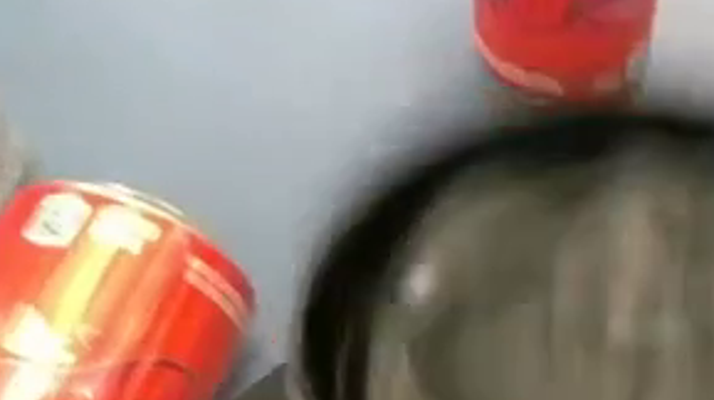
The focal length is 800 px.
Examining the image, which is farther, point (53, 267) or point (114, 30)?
point (114, 30)

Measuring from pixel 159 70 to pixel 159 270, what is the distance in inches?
6.09

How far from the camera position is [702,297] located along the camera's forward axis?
7.3 centimetres

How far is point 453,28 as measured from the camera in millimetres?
324

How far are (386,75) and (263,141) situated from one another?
0.174 feet

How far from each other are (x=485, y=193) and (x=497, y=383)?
0.021 m

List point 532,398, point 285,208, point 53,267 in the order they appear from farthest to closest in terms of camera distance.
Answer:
point 285,208, point 53,267, point 532,398

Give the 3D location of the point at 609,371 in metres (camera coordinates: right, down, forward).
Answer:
(0.023, 0.016, 0.071)

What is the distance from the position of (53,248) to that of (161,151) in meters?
0.113

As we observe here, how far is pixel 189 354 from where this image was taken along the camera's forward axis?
0.198m

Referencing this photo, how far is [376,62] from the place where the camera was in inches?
12.52

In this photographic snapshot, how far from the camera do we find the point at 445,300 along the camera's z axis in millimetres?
79

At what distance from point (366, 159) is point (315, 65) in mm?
55

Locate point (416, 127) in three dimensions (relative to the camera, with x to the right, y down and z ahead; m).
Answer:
(0.022, -0.026, 0.292)

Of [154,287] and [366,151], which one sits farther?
[366,151]

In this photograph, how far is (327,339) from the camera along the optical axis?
78mm

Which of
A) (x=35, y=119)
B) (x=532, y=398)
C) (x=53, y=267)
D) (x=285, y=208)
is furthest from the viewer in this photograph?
(x=35, y=119)

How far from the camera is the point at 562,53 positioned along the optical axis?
0.263 m

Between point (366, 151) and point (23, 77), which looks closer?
point (366, 151)

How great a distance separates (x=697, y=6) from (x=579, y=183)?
26.7 centimetres

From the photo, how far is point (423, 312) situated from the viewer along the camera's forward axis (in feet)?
0.258

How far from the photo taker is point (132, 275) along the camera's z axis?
194 mm

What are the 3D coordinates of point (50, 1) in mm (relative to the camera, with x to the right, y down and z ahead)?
(-123, -82, 371)
